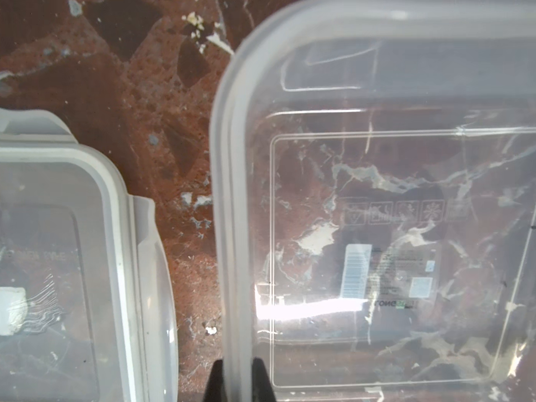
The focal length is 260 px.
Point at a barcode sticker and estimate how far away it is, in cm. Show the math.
Position in the image: (356, 265)
Opposite edges: (352, 298), (359, 244)
Size in pixels = sqrt((359 - 352)^2 + (298 - 244)^2) = 54 px
Actual size: about 2.9 cm
Depth = focal length * actual size / size in pixels = 260 * 2.9 / 54 = 14.0 cm
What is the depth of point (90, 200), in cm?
13.1
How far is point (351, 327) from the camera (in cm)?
14.9
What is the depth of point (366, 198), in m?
0.131
